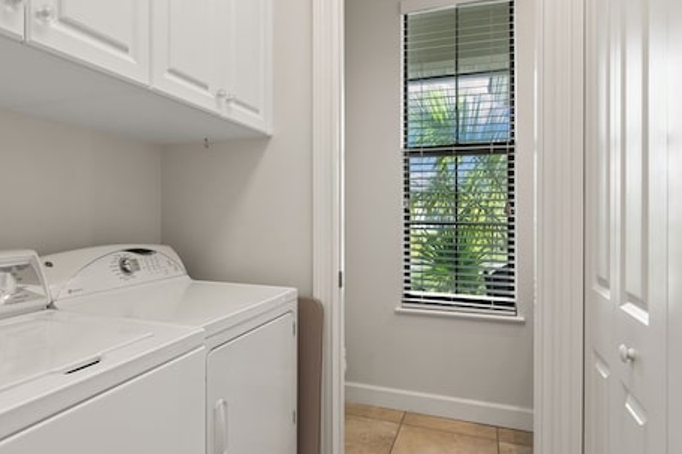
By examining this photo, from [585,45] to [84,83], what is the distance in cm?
156

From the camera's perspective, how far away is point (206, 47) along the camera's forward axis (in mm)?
1471

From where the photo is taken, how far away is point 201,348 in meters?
1.11

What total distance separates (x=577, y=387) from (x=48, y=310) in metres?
1.71

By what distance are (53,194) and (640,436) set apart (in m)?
1.81

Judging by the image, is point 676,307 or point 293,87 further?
point 293,87

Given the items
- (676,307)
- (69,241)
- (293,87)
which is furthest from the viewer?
(293,87)

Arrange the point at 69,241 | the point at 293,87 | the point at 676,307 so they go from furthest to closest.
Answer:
the point at 293,87
the point at 69,241
the point at 676,307

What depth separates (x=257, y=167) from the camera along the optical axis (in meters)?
1.97

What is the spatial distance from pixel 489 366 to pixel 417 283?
1.96 feet

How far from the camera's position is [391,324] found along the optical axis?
2910 millimetres

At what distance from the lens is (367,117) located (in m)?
2.92

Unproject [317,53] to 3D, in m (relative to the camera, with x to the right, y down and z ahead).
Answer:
(-0.11, -0.72, 1.88)

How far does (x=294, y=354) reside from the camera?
1.75 m

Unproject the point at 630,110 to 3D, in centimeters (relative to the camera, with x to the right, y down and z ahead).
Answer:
(64, -27, 111)

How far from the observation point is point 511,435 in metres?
2.63

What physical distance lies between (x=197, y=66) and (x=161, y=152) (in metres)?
0.80

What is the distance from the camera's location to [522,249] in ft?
8.83

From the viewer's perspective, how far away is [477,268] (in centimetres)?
281

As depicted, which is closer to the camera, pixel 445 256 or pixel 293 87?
pixel 293 87

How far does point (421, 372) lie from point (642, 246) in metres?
2.02

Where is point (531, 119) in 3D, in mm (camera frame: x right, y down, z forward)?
(1032, -599, 2651)
